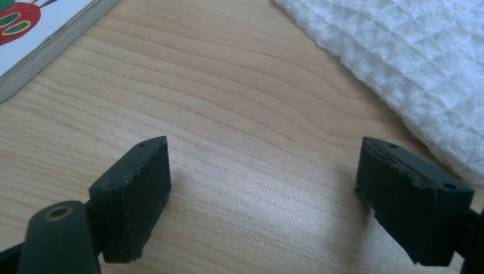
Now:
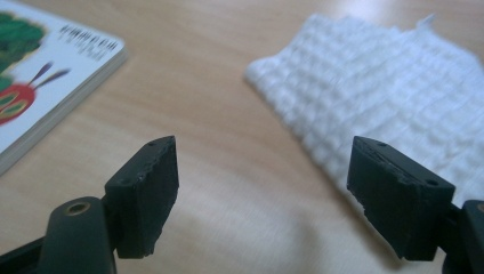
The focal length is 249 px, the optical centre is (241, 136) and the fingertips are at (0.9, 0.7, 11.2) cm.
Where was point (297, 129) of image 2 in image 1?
[333, 49]
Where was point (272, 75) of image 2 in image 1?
out of view
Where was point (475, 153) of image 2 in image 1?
out of view
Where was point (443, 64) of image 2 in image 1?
out of view
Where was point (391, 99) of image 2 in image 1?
[447, 9]
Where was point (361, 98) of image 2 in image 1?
[413, 5]
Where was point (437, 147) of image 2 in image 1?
out of view
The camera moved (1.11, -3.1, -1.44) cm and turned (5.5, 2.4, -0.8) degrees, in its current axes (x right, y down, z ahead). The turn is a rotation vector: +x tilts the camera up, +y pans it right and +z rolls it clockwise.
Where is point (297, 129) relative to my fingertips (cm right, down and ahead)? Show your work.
Match in image 1: (333, 49)
Lens distortion: small
With the camera's turn undone = (333, 49) rotated by (-5.5, -2.4, 0.8) degrees = (320, 77)
Disparity in y = 77 - 129 = -52 px
Pixels from centre = 77 - 136 = -59 px
Depth = (focal length · move down - pixels from centre · move ahead) / disparity = (249 · (-3.1) - (-59) · (-1.44)) / (-52) = (-771.9 - 84.96) / (-52) = -856.86 / (-52) = 16.5 cm
Right of the camera = (x - centre x) · depth / focal length = (297 - 241) · 16.5 / 249 = 3.7 cm
Down from the camera = (y - centre y) · depth / focal length = (129 - 136) · 16.5 / 249 = -0.5 cm
From the fingertips = (right, down, depth) - fingertips = (3.7, -0.5, 16.5) - (0.9, 0.7, 11.2) = (2.8, -1.2, 5.3) cm
Between the fingers? no
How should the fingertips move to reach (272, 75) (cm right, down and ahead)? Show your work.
Match in image 1: out of view, so can't triangulate
Estimated depth ≈ 18.8 cm
Right of the camera = (x - centre x) · depth / focal length = (272 - 241) · 18.8 / 249 = 2.3 cm
Down from the camera = (y - centre y) · depth / focal length = (75 - 136) · 18.8 / 249 = -4.6 cm
From the fingertips = (right, down, depth) - fingertips = (2.3, -4.6, 18.8) - (0.9, 0.7, 11.2) = (1.4, -5.3, 7.6) cm
Between the fingers? no
